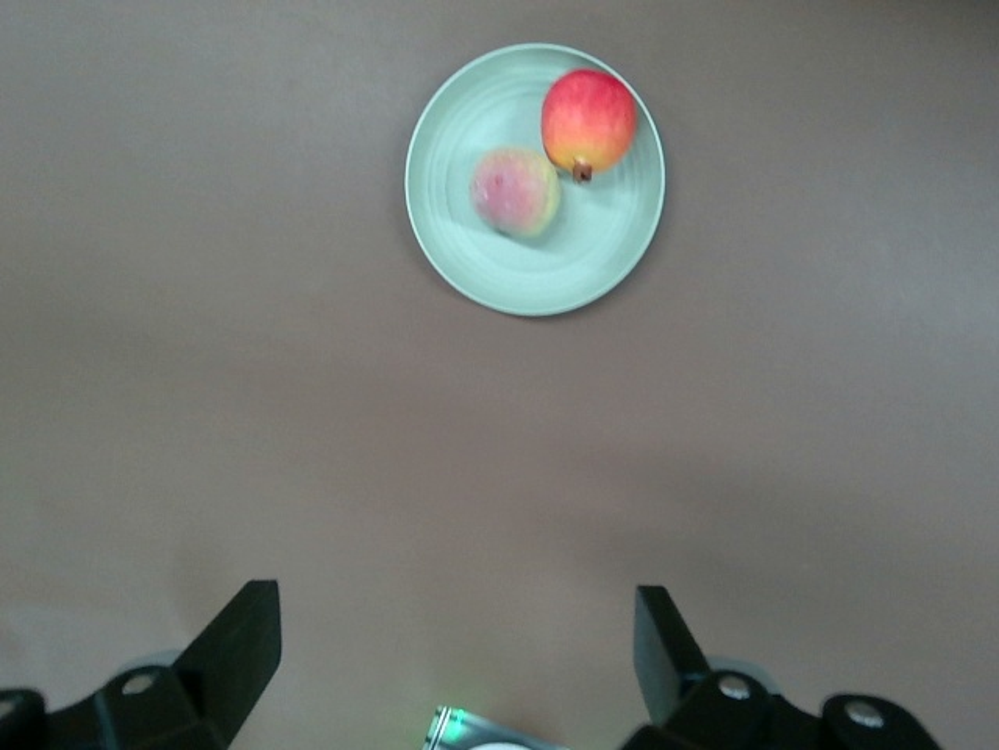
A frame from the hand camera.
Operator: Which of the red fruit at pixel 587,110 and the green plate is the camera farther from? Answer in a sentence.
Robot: From the camera's viewpoint, the farther of the red fruit at pixel 587,110 and the green plate is the green plate.
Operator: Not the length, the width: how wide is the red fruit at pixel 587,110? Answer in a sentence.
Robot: A grasp on the red fruit at pixel 587,110 requires a jaw opening of about 0.079 metres.
